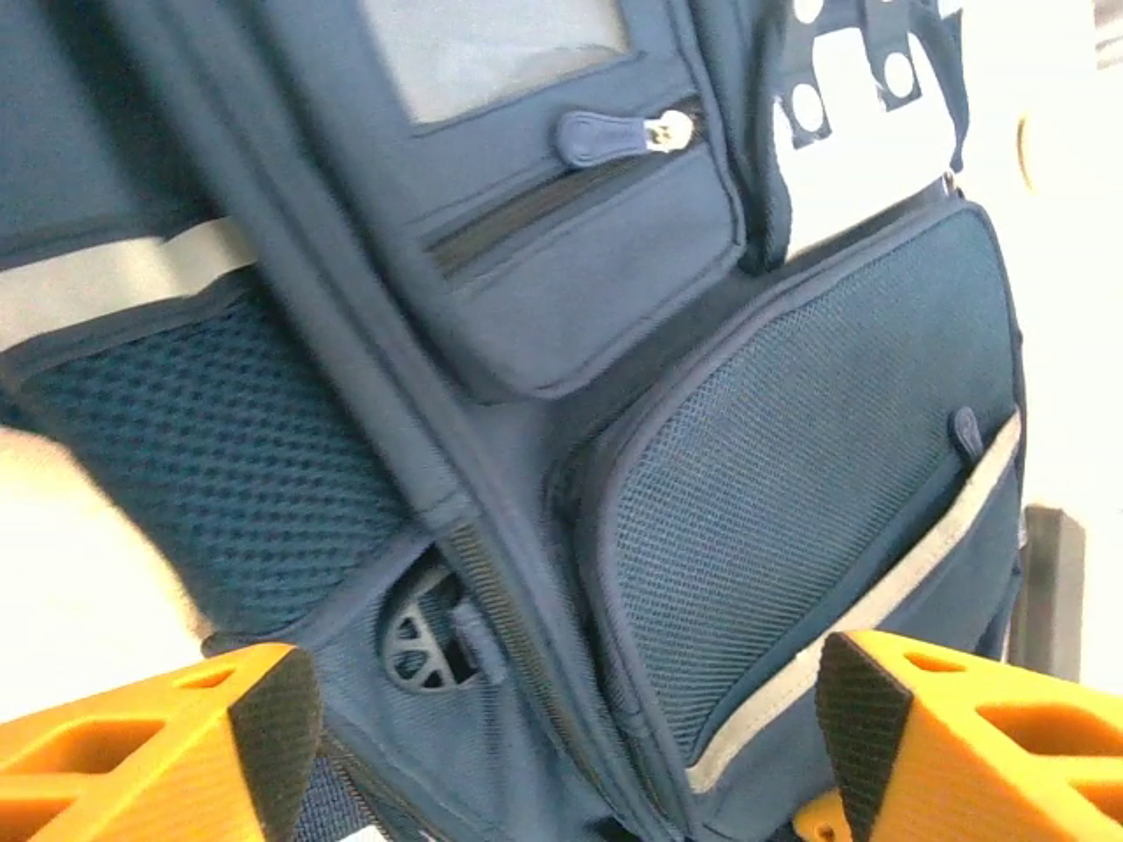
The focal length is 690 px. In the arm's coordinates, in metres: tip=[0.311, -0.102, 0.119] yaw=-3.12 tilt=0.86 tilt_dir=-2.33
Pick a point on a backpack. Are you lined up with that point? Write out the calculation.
Backpack: pixel (772, 441)
Spot straight below the gripper: (380, 615)
Error right in the image ~ 0.119 m
Error up in the image ~ 0.041 m
Image right, in the arm's axes = (cos(yaw), sin(yaw)) = (cos(-3.12), sin(-3.12)) = (-1.000, -0.022)
Image up, in the arm's axes = (-sin(yaw), cos(yaw)) = (0.022, -1.000)
Move = error right * image right + error up * image up = 0.119 * (-1.000, -0.022) + 0.041 * (0.022, -1.000) = (-0.118, -0.044) m
Target = tip + move = (0.311, -0.102) + (-0.118, -0.044) = (0.193, -0.146) m
Distance to move = sqrt((-0.118)**2 + (-0.044)**2) = 0.126 m
Lined up (within 0.02 m)? 0.126 >= 0.02, so no
